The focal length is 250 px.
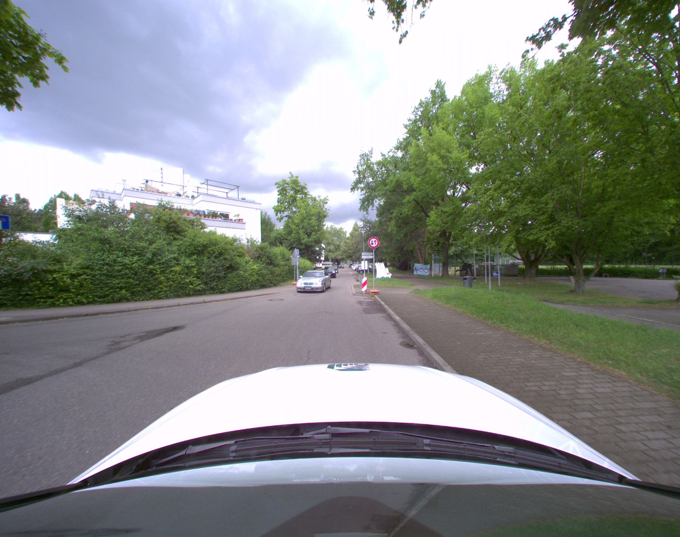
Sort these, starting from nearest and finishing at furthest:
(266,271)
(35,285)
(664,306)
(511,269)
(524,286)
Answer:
(35,285)
(664,306)
(266,271)
(524,286)
(511,269)

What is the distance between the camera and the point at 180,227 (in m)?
13.1

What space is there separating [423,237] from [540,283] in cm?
2552

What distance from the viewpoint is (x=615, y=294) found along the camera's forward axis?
1406 cm

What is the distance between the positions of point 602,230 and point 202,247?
69.8ft

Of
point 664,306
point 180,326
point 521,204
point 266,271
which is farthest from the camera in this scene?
point 266,271

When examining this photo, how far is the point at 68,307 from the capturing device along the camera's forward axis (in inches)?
360

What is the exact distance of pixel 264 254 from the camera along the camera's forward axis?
18.1m

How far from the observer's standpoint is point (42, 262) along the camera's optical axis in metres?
8.69

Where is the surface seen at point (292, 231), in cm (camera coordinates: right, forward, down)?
(-753, 3687, -500)

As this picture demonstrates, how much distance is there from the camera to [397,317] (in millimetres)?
7115

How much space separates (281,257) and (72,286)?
13482 millimetres

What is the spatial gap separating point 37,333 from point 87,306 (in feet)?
12.0

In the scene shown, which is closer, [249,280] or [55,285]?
[55,285]

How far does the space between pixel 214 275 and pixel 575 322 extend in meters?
14.2

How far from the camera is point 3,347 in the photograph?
4936 millimetres

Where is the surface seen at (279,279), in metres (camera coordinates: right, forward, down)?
(-5.15, 20.07, 0.99)

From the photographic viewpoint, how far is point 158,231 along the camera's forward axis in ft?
40.0

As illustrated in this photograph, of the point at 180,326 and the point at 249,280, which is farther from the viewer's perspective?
the point at 249,280

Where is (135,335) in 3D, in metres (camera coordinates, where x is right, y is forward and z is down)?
(-4.78, 5.80, 1.55)

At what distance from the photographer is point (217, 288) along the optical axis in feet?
45.0

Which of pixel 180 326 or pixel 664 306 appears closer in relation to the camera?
pixel 180 326

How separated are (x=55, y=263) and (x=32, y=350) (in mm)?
6478
